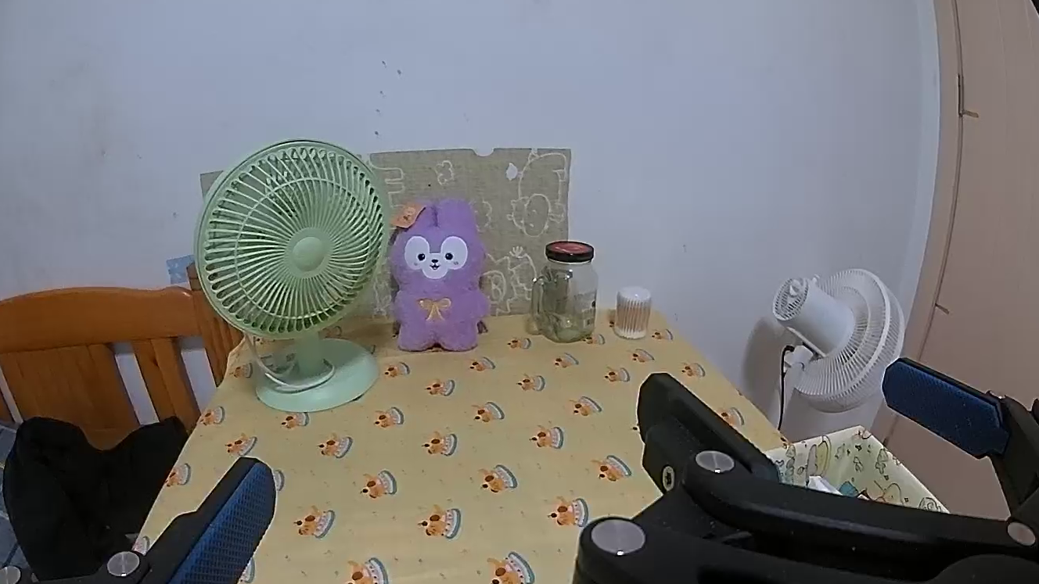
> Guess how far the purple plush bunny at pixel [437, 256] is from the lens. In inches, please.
27.0 inches
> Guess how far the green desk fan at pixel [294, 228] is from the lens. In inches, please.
17.8 inches
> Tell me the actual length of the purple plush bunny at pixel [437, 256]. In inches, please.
8.5 inches
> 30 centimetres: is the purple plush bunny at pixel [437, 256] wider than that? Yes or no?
no
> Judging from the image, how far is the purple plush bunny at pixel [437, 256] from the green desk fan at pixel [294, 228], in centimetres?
26.8 centimetres
